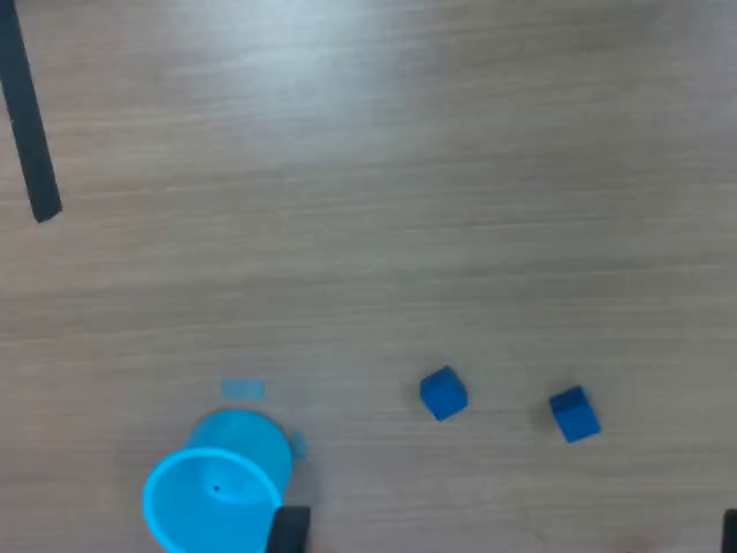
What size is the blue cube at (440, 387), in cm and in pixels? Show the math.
Actual size ≈ 3.3 cm
Edge pixels: (432, 373), (454, 412)
Apparent size = √((454 − 432)² + (412 − 373)²) = 45 px
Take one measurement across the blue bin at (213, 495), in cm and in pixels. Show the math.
Actual size ≈ 9.7 cm
Edge pixels: (146, 481), (288, 481)
Apparent size = 288 − 146 = 142 px
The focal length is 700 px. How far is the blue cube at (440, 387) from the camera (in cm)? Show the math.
Distance from the camera = focal length × actual size / apparent size = 700 × 3.3 / 45 = 51.3 cm
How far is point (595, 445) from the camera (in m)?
0.527
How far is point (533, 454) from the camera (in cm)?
53.5
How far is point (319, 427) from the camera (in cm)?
54.6
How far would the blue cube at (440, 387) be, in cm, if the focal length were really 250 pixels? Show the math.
Distance from the camera = focal length × actual size / apparent size = 250 × 3.3 / 45 = 18.3 cm
